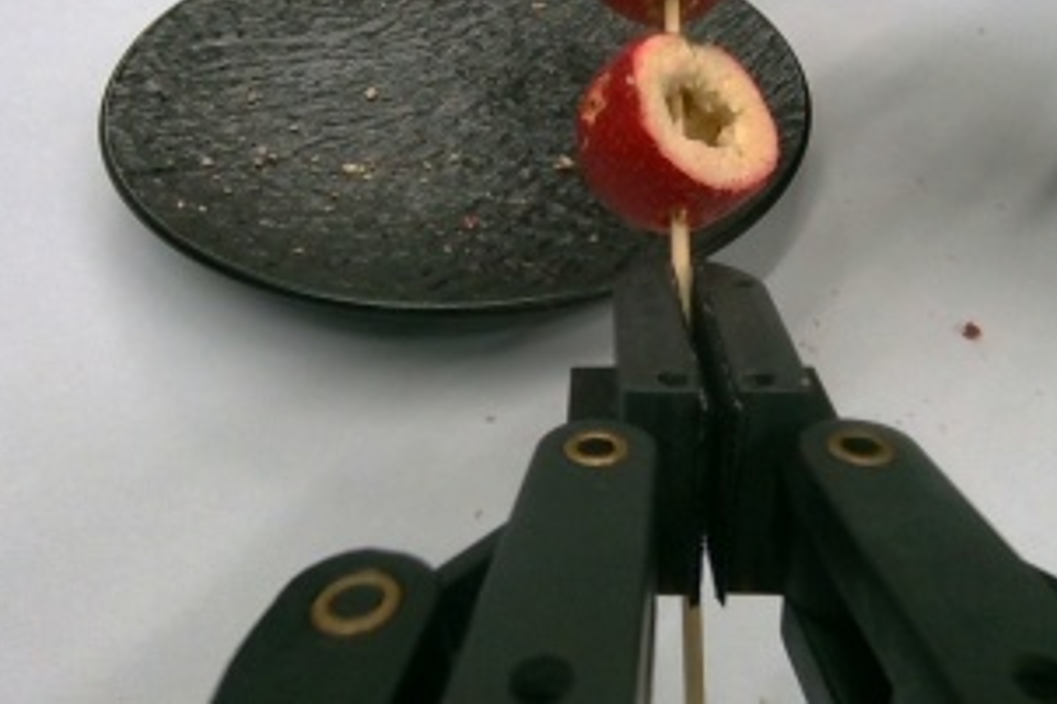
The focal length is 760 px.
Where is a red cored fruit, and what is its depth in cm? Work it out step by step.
Pixel: (680, 148)
Opposite edges: (606, 69), (740, 202)
Size in pixels = √((740 - 606)² + (202 - 69)²) = 189 px
Physical size ≈ 2.6 cm
Distance = focal length · physical size / size in pixels = 760 · 2.6 / 189 = 10.5 cm
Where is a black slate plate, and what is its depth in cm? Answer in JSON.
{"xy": [344, 99], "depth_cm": 24.0}
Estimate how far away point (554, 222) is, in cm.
20.6
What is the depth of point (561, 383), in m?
0.184
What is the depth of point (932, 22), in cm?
32.4
